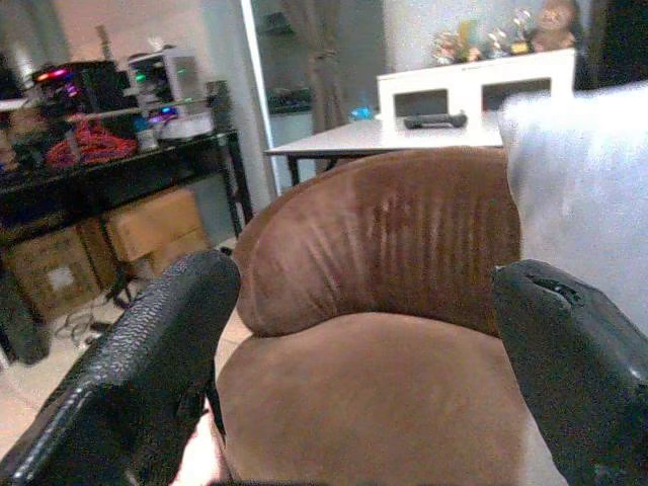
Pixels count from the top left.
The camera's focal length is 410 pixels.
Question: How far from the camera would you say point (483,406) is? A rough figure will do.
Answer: 669mm

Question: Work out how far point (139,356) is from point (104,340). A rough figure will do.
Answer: 7mm

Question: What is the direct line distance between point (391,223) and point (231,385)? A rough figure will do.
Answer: 490mm

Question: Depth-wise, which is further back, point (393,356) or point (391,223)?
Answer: Point (391,223)

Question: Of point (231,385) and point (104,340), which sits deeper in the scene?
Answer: Point (231,385)

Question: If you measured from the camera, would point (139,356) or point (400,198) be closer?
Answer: Point (139,356)

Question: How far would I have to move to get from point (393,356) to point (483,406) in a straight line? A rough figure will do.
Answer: 189mm

